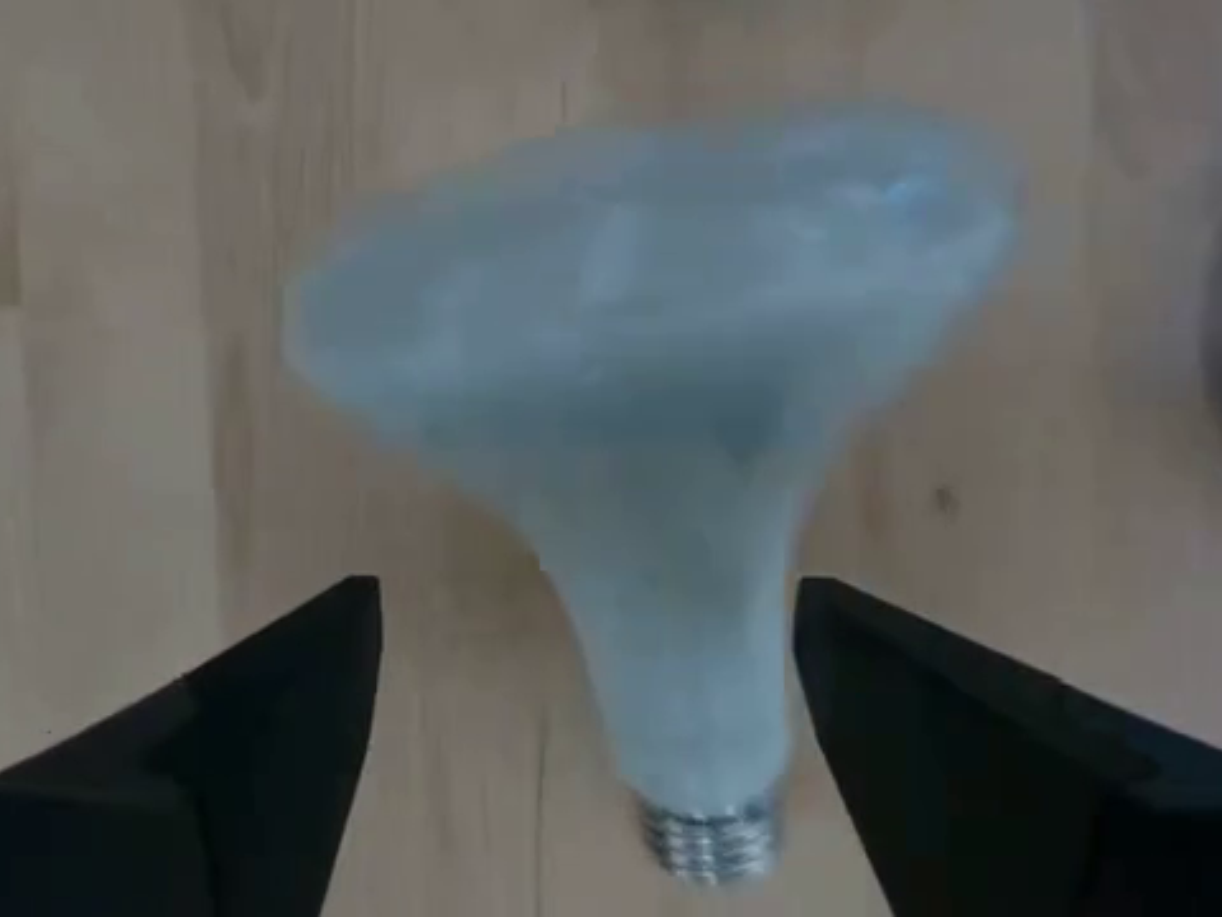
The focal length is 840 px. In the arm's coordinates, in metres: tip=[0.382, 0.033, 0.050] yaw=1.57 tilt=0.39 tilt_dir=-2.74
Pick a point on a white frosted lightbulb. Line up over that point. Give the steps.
White frosted lightbulb: at (665, 332)
Where the gripper would land: (608, 564)
Offset right in the image ≈ 0.010 m
Offset up in the image ≈ 0.043 m
Image right, in the arm's axes = (cos(yaw), sin(yaw)) = (cos(1.57), sin(1.57)) = (0.001, 1.000)
Image up, in the arm's axes = (-sin(yaw), cos(yaw)) = (-1.000, 0.001)
Move = offset right * image right + offset up * image up = 0.010 * (0.001, 1.000) + 0.043 * (-1.000, 0.001) = (-0.043, 0.010) m
Goal = tip + move = (0.382, 0.033) + (-0.043, 0.010) = (0.339, 0.043) m
Distance to move = sqrt((-0.043)^2 + 0.010^2) = 0.044 m
Lined up before the move (within 0.02 m)? 0.044 >= 0.02, so no
